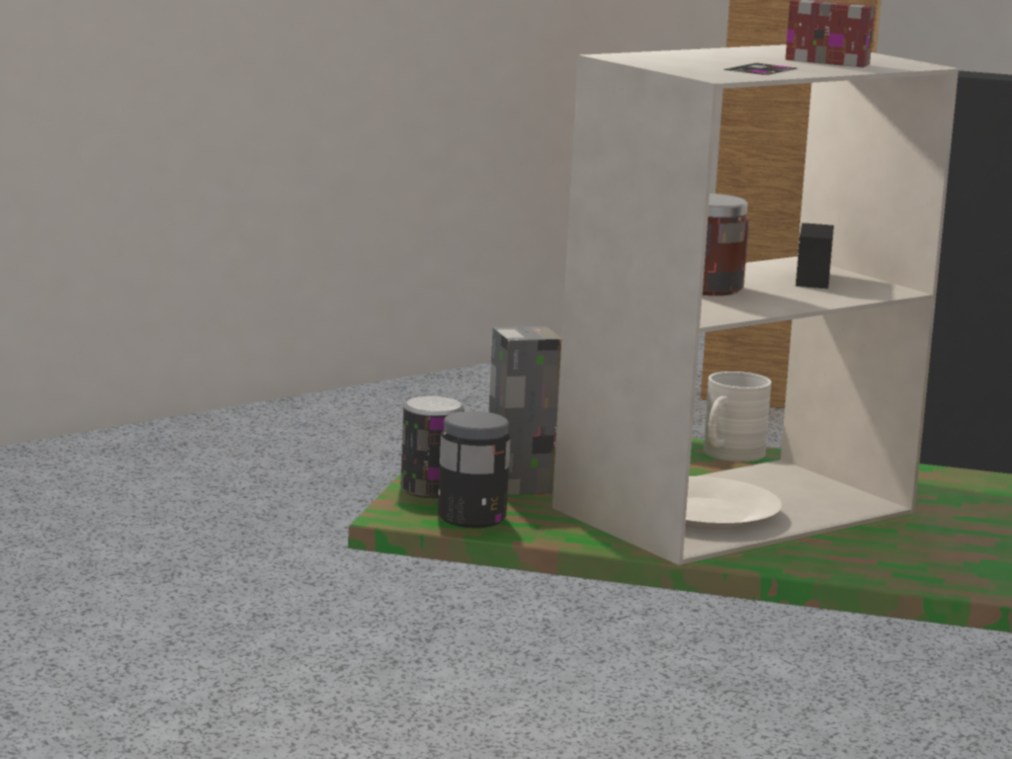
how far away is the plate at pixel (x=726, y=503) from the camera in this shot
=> I'd say 2.88 m.
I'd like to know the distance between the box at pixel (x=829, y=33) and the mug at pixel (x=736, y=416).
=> Estimated: 0.56 m.
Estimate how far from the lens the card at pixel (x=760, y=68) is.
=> Looks like 2.67 m.
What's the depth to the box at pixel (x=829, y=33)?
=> 2.74 m or so.
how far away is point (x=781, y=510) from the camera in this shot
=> That's 2.88 m.
